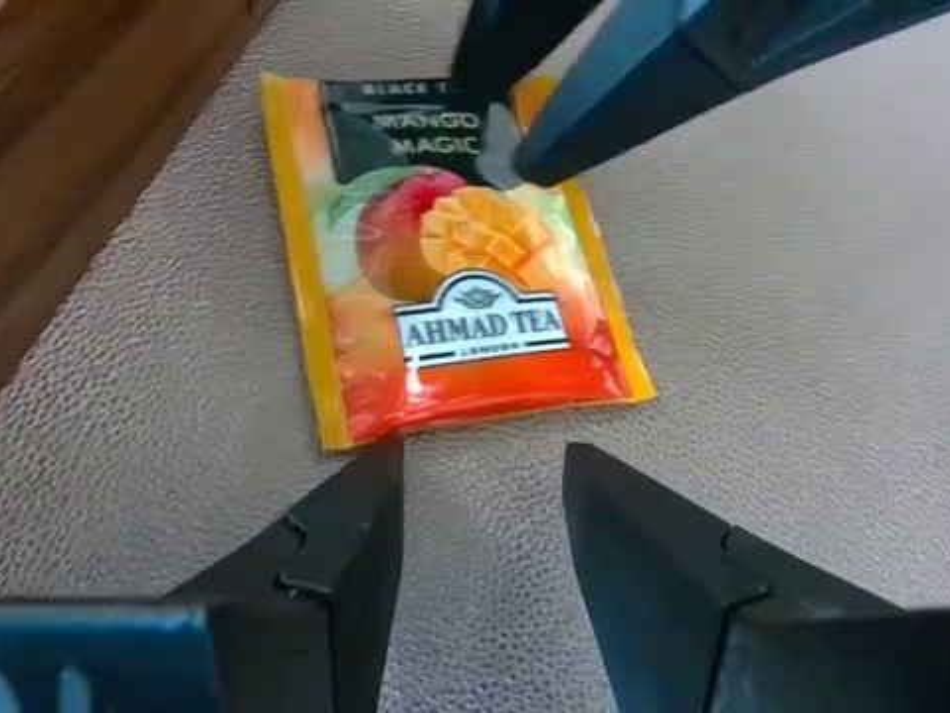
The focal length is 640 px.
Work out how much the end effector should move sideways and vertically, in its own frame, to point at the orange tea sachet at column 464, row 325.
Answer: left by 0.6 cm, then up by 2.1 cm
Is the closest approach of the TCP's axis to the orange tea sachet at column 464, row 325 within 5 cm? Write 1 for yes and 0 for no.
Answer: 1
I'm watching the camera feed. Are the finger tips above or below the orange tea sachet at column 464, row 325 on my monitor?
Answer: below
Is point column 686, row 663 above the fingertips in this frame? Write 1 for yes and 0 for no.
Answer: 0
